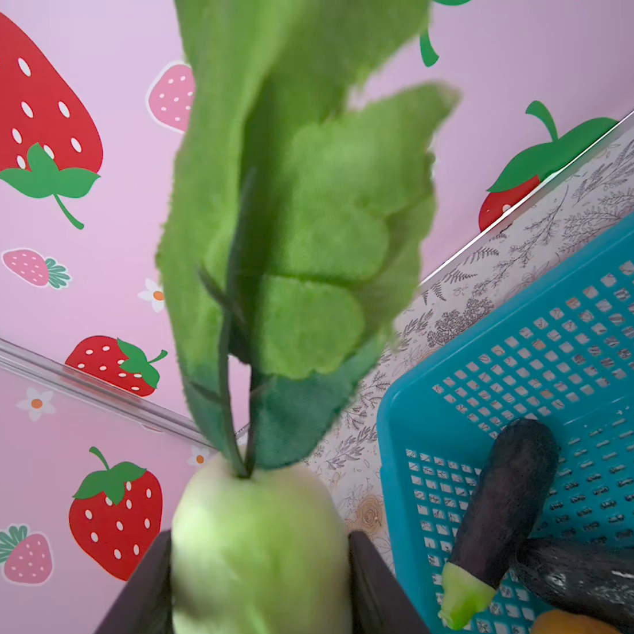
To swap the dark eggplant and the white radish, which way should someone at the camera slide the white radish, left or right?
1. left
2. right
2
Viewed from the camera, which direction does the white radish move if it trades places with the dark eggplant: left or right?
1. right
2. left
1
